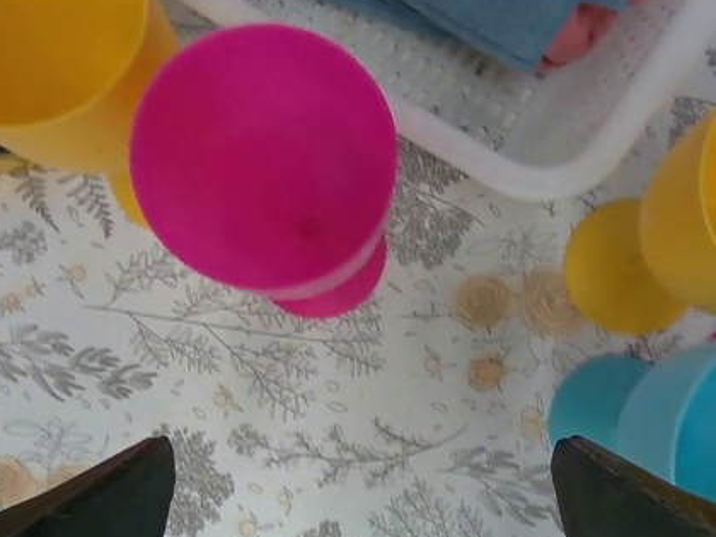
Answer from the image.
Operator: To push the white basket at x=522, y=118 off the farther of the photo's left and right edges, which side of it do I poke, left or right?
A) left
B) right
Robot: B
Operator: If the robot turned its wrist camera as little as possible so that the white basket at x=522, y=118 just slipped out of view, would it turn left or right?
A) right
B) left
Robot: B
